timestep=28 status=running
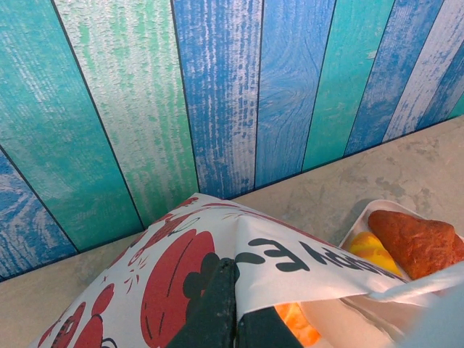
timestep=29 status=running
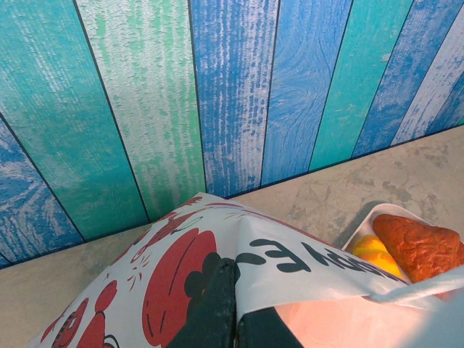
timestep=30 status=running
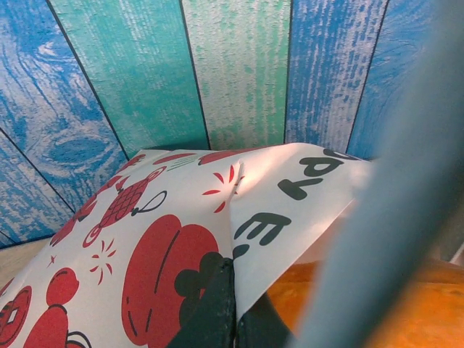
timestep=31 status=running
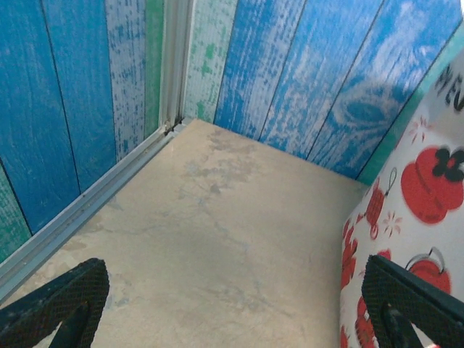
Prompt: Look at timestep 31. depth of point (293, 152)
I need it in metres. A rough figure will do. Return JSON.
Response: {"estimate_m": 0.53}

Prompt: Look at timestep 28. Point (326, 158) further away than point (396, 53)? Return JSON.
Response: {"estimate": true}

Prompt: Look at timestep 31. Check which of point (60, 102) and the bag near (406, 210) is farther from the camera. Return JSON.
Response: {"estimate": "point (60, 102)"}

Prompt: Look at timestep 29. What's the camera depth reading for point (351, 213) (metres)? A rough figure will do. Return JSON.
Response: {"estimate_m": 0.43}

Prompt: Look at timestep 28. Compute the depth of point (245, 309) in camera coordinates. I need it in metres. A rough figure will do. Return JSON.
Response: {"estimate_m": 0.06}

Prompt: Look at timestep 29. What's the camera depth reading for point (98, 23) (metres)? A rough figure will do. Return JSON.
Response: {"estimate_m": 0.24}

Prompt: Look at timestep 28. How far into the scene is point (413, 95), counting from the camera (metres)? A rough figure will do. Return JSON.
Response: {"estimate_m": 0.51}

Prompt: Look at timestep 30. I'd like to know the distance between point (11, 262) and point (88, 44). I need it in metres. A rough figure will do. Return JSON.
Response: {"estimate_m": 0.29}

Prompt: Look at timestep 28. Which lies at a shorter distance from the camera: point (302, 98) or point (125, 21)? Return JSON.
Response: {"estimate": "point (125, 21)"}

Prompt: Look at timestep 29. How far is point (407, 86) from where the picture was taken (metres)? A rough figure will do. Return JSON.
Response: {"estimate_m": 0.46}

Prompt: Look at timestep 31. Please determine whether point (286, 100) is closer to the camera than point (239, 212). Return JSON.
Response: {"estimate": false}

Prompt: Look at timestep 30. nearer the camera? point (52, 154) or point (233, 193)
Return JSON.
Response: {"estimate": "point (233, 193)"}

